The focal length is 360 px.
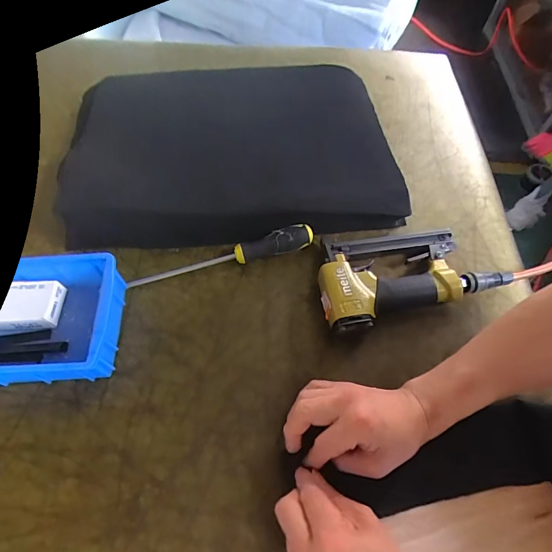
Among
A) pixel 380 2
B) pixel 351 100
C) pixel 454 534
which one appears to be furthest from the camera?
pixel 380 2

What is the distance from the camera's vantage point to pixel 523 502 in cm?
35.5

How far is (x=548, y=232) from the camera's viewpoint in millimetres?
1745

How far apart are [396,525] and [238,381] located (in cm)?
20.9

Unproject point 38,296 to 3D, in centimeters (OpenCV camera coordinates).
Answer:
(-27.6, 2.4, 42.2)

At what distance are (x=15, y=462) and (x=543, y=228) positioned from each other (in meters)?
2.107

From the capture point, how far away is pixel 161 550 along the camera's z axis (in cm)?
34.0

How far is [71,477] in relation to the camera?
368mm

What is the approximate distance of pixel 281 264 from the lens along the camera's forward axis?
0.502 m

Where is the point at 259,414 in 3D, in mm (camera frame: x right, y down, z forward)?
(-18, 154, 402)

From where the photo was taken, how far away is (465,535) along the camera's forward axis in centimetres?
34.2

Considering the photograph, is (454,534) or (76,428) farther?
(76,428)

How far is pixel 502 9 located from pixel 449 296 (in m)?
2.483

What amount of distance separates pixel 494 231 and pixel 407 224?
0.130m

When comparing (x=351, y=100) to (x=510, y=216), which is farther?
(x=510, y=216)

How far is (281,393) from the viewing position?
1.356ft

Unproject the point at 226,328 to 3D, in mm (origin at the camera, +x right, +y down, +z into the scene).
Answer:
(-61, 65, 451)

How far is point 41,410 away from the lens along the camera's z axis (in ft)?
1.291

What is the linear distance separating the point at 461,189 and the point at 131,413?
1.842 ft

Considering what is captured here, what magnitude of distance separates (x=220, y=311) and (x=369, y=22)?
1.366m

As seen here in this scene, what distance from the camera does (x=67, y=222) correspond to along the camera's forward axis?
48.2 cm

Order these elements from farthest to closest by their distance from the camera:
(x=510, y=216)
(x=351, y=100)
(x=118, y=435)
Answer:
(x=510, y=216)
(x=351, y=100)
(x=118, y=435)

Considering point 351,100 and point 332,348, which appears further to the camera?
point 351,100
